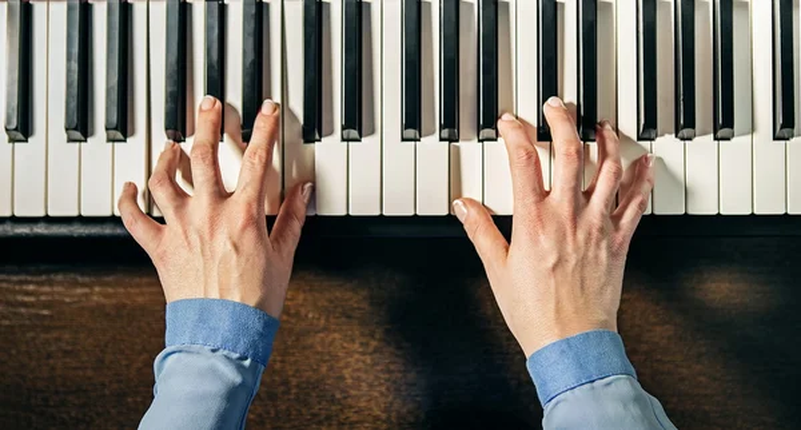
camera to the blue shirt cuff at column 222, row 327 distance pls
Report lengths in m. ~0.579 m
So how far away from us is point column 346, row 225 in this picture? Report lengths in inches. ~24.4 in
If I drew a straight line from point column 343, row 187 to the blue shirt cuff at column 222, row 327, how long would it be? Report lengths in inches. ~5.0 in
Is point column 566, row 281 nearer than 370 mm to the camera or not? No
